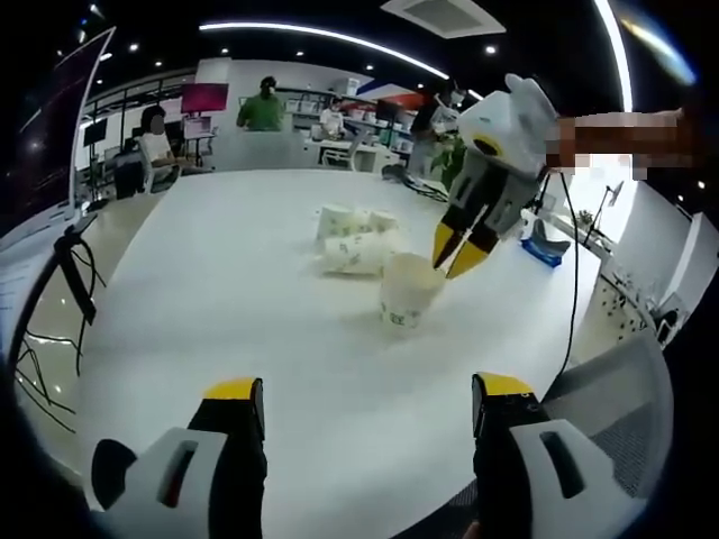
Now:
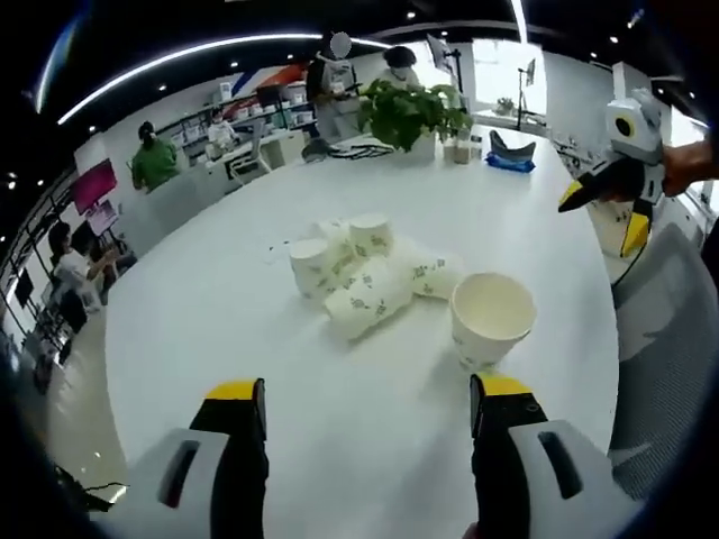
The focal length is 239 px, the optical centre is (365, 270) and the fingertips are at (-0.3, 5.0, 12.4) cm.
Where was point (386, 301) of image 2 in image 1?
[361, 258]
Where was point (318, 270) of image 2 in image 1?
[334, 222]
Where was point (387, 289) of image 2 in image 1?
[366, 250]
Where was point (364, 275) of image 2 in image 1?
[358, 236]
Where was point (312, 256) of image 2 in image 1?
[336, 211]
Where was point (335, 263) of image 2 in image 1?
[348, 226]
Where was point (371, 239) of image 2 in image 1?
[378, 225]
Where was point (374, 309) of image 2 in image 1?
[350, 256]
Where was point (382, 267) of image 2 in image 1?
[372, 237]
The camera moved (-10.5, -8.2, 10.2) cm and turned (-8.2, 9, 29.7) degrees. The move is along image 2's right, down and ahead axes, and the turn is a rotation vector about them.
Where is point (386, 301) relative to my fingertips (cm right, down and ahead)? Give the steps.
Same point in image 1: (361, 258)
Lens distortion: small
Corrected for the turn = (361, 258) rotated by (8.2, -9, -29.7) degrees = (310, 238)
Disparity in x = 310 - 386 = -76 px
Pixels from centre = 310 - 365 = -55 px
Depth = (focal length * move right - pixels from centre * move ahead) / disparity = (239 * (-10.5) - (-55) * 10.2) / (-76) = (-2509.5 - (-561)) / (-76) = -1948.5 / (-76) = 25.6 cm
Right of the camera = (x - centre x) * depth / focal length = (386 - 365) * 25.6 / 239 = 2.2 cm
Down from the camera = (y - centre y) * depth / focal length = (301 - 270) * 25.6 / 239 = 3.3 cm
Offset = (right, down, depth) - fingertips = (2.2, 3.3, 25.6) - (-0.3, 5.0, 12.4) = (2.5, -1.7, 13.2) cm
If I closed now, would that point be between the fingertips? no
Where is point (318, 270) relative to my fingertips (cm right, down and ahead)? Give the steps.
Same point in image 1: (334, 222)
Lens distortion: small
Corrected for the turn = (334, 222) rotated by (8.2, -9, -29.7) degrees = (264, 218)
Disparity in x = 264 - 318 = -54 px
Pixels from centre = 264 - 365 = -101 px
Depth = (focal length * move right - pixels from centre * move ahead) / disparity = (239 * (-10.5) - (-101) * 10.2) / (-54) = (-2509.5 - (-1030.2)) / (-54) = -1479.3 / (-54) = 27.4 cm
Right of the camera = (x - centre x) * depth / focal length = (318 - 365) * 27.4 / 239 = -5.4 cm
Down from the camera = (y - centre y) * depth / focal length = (270 - 270) * 27.4 / 239 = 0.0 cm
Offset = (right, down, depth) - fingertips = (-5.4, 0.0, 27.4) - (-0.3, 5.0, 12.4) = (-5.1, -5.0, 15.0) cm
If I closed now, would that point be between the fingertips? no
